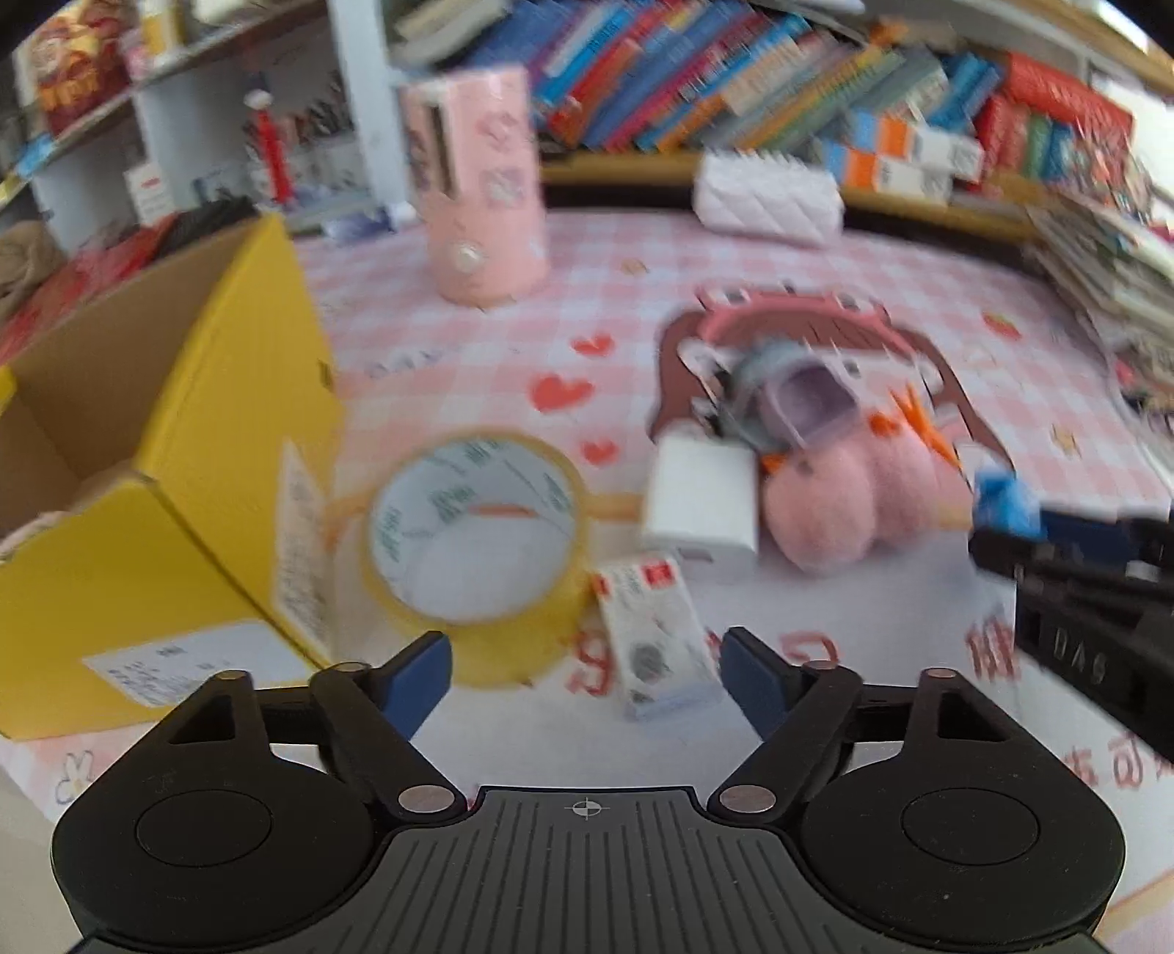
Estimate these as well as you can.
If the yellow box seen at x=169, y=432 is the target, which direction of camera turn would worsen the aim, left or right?

Right.

If the yellow box seen at x=169, y=432 were pushed to the left in the image, would it end up nearer the photo's centre?

No.

